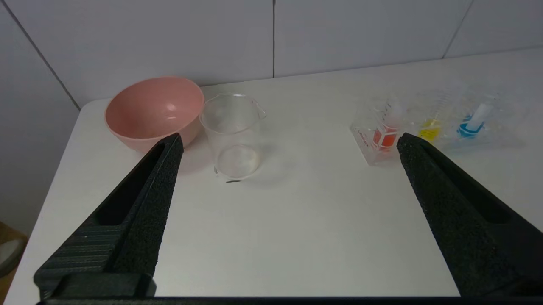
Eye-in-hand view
### Taking 20 cm as the threshold, is the point at <65, 165> beyond it from the camera? Write 1 for yes and 0 for no.
1

### Give me the difference in range between the point at <78, 134> and the point at <396, 244>, the first being farther. (in centimetres)
13.5

### From the point at <65, 165>, how far is the point at <271, 15> in centimetres?
43.4

### Is it more than 17 cm from the camera to the point at <372, 213>? Write 1 for yes and 0 for no.
1

